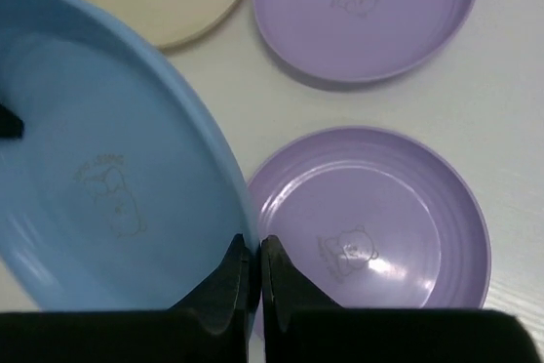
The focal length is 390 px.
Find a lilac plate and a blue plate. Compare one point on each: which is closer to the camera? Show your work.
Lilac plate: pixel (351, 16), depth: about 36.1 cm
Blue plate: pixel (113, 209), depth: about 18.7 cm
Comparison: 18.7 < 36.1
Answer: blue plate
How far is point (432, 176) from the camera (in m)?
0.306
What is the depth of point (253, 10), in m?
0.365
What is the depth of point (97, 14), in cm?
12.9
